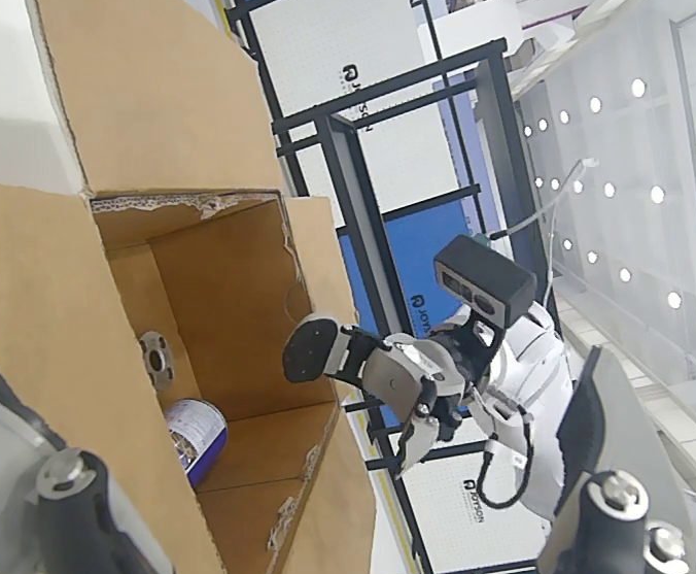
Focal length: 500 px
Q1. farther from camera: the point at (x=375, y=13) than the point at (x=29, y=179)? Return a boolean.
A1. true

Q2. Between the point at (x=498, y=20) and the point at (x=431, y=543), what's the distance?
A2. roughly 448 centimetres

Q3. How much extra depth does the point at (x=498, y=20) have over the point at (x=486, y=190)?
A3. roughly 130 centimetres

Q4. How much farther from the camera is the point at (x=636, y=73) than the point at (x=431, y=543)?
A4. roughly 180 centimetres

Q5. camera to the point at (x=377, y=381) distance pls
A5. roughly 38 centimetres

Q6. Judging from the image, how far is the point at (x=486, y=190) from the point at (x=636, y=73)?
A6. roughly 366 centimetres

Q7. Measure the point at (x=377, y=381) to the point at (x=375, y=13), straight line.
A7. roughly 308 centimetres

